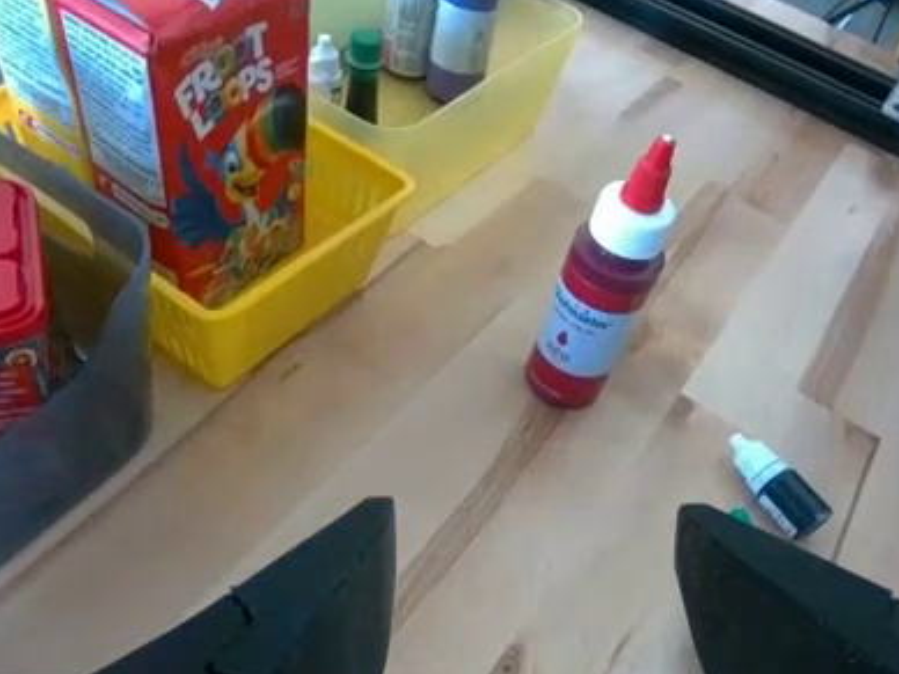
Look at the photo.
How broad is the small red-bodied bottle near (615, 258)? Tell me briefly.
=> I'd say 3.3 cm.
Distance between the green cap near (362, 56) and the yellow tray near (218, 339) please
Tell me briefly.
=> approx 17.7 cm
